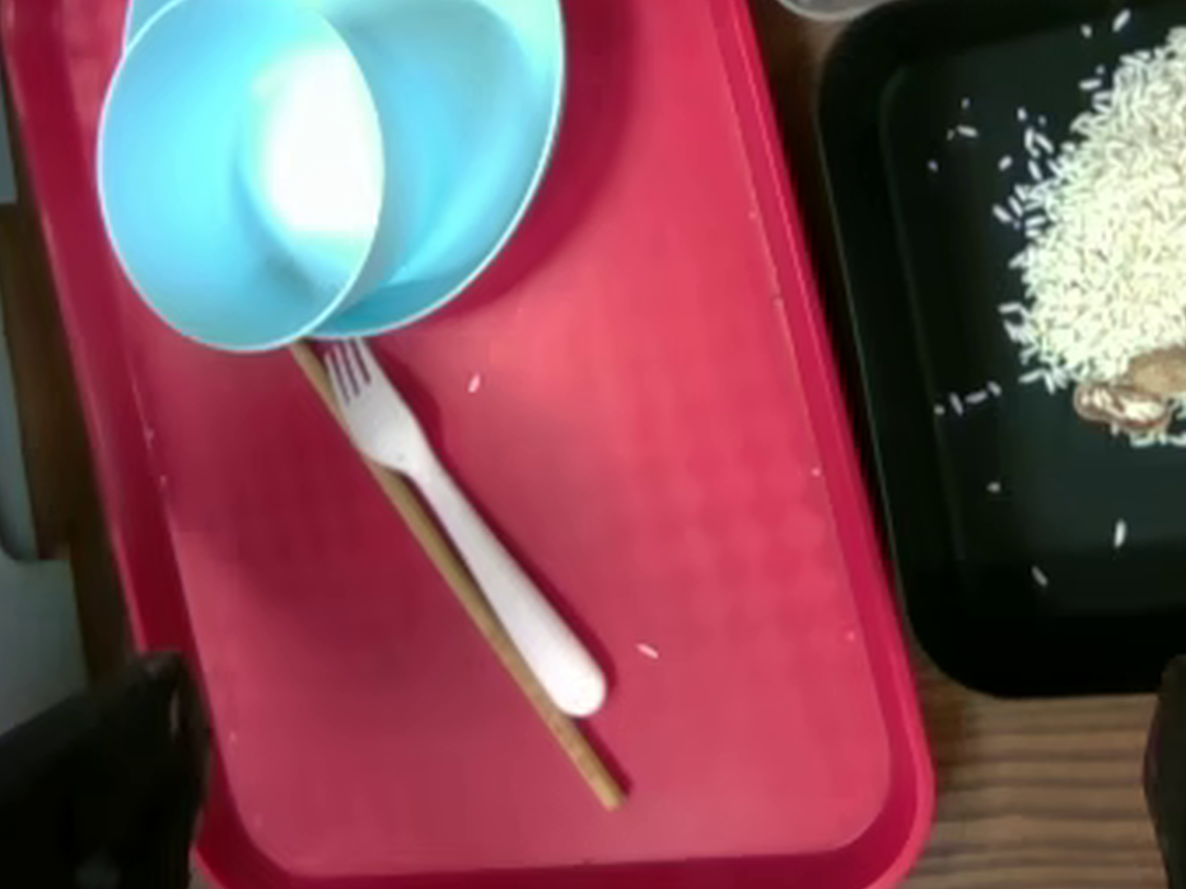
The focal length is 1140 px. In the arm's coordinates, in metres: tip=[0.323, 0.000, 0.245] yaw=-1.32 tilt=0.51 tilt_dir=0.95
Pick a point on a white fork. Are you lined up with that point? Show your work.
White fork: at (379, 418)
Where the gripper would land: (975, 378)
Gap right in the image ≈ -0.203 m
Gap up in the image ≈ -0.023 m
Image right, in the arm's axes = (cos(yaw), sin(yaw)) = (cos(-1.32), sin(-1.32)) = (0.248, -0.969)
Image up, in the arm's axes = (-sin(yaw), cos(yaw)) = (0.969, 0.248)
Move = gap right × image right + gap up × image up = -0.203 × (0.248, -0.969) + (-0.023) × (0.969, 0.248) = (-0.073, 0.191) m
New position = tip + move = (0.323, 0.000) + (-0.073, 0.191) = (0.250, 0.191) m
Distance to move = √((-0.073)² + 0.191²) = 0.204 m
Lined up (within 0.02 m)? 0.204 ≥ 0.02, so no
